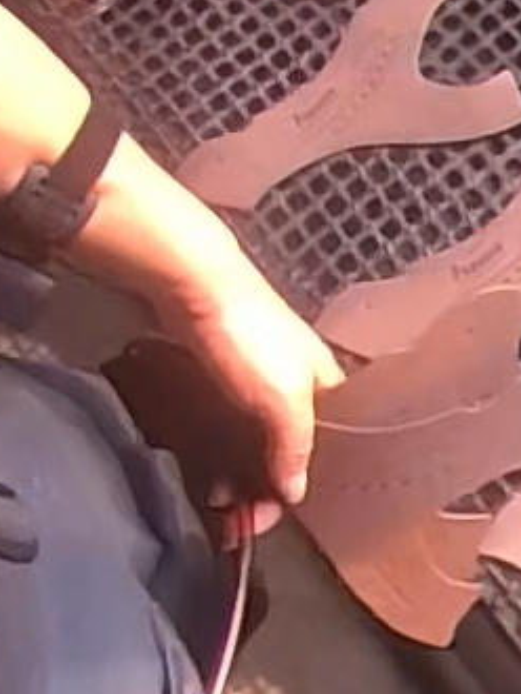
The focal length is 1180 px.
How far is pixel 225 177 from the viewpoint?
727 millimetres

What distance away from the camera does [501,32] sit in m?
0.735

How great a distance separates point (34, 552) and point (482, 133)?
15.84 inches

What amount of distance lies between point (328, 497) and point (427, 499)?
1.93 inches

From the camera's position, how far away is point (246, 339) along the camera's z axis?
0.562 meters

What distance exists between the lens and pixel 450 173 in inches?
28.11

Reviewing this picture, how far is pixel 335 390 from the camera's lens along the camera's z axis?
579 millimetres

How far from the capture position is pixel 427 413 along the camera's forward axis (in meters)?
0.583

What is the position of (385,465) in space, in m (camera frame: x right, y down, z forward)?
(0.062, 0.057, 0.593)

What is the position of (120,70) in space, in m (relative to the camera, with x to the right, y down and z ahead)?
(-0.092, -0.181, 0.761)

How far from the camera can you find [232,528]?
24.29 inches

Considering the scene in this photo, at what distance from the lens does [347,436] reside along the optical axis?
0.588 m

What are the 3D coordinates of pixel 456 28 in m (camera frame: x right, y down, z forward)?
(0.128, -0.206, 0.743)

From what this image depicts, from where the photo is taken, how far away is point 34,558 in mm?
447

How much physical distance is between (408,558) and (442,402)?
0.084 metres

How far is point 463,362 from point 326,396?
0.068 m
